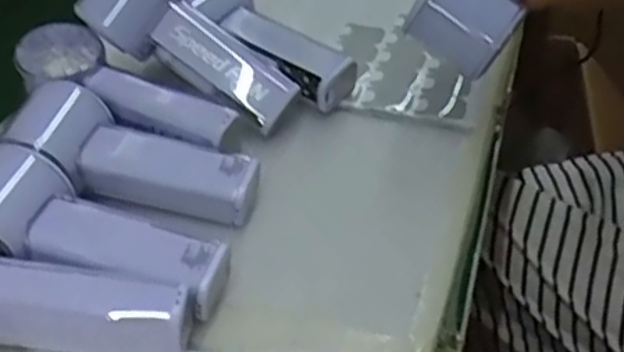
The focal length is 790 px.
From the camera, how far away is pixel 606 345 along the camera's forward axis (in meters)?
0.666

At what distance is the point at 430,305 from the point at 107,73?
0.246 meters

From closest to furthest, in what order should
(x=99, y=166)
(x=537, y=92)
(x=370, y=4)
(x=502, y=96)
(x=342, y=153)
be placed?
(x=99, y=166)
(x=342, y=153)
(x=502, y=96)
(x=370, y=4)
(x=537, y=92)

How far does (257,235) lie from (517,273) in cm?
30.4

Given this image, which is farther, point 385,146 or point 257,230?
point 385,146

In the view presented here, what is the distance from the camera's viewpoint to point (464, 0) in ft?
1.597

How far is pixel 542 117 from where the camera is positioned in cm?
123.8

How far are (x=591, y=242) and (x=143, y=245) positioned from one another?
418mm

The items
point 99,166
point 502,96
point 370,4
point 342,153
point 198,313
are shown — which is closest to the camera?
point 198,313

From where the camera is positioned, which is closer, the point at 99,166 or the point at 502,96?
the point at 99,166

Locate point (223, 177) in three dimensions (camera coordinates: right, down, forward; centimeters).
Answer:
(-5.1, 0.1, 45.4)

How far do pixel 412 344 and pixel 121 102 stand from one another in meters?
0.233

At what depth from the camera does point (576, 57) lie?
119.4cm

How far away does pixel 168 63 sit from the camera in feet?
1.694

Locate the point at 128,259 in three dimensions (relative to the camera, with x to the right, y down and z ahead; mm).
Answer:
(-94, 43, 403)

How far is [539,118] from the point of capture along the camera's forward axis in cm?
124.5

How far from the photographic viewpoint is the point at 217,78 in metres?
0.511

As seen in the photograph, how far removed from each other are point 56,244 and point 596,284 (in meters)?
0.452

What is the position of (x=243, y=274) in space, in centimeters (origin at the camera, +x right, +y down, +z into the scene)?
(-3.7, 5.4, 43.3)

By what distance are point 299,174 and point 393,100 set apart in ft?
0.312

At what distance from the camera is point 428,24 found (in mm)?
494

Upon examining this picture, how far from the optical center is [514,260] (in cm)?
67.6

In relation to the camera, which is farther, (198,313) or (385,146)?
(385,146)
